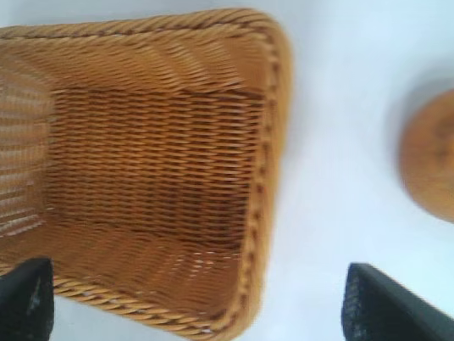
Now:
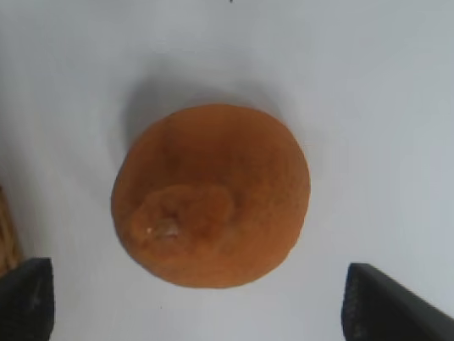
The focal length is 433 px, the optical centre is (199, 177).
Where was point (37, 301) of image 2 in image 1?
on the gripper
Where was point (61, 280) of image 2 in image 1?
[296, 192]
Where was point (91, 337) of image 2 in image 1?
[305, 242]
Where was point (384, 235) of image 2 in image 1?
out of view
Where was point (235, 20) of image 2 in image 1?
out of view
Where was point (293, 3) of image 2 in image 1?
out of view
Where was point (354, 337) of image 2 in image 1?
on the gripper
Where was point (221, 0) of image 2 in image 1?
out of view
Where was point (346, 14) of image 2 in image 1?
out of view
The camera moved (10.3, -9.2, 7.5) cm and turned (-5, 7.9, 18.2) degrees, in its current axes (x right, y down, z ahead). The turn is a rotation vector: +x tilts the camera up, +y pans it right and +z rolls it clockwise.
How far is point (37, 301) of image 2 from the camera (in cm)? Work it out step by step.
Match in image 1: it moves with the camera, so can't triangulate
Depth ≈ 10.9 cm
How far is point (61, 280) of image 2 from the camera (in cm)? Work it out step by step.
Match in image 1: (296, 192)
Lens distortion: small
With the camera's turn undone = (296, 192) rotated by (5, -7.9, -18.2) degrees = (230, 134)
Disparity in x = 230 - 61 = 169 px
Pixels from centre = 230 - 199 = 31 px
Depth = (focal length * move right - pixels from centre * move ahead) / disparity = (433 * 10.3 - 31 * 7.5) / 169 = (4459.9 - 232.5) / 169 = 4227.4 / 169 = 25.0 cm
